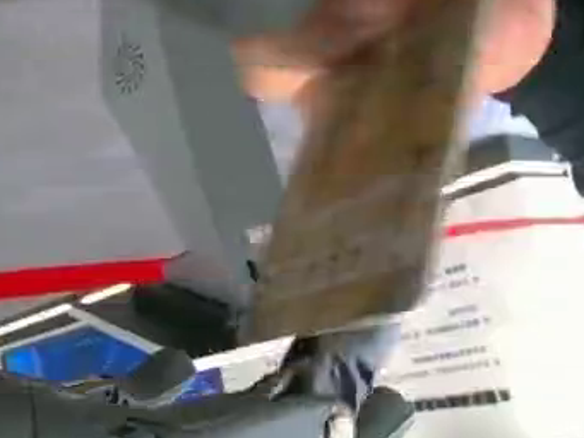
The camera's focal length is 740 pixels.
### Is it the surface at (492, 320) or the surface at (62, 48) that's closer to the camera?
surface at (62, 48)

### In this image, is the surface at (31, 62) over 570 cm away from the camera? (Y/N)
N.

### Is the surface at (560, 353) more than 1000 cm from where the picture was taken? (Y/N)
N.

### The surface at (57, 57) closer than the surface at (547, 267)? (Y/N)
Y.

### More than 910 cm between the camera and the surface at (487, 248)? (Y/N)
N.

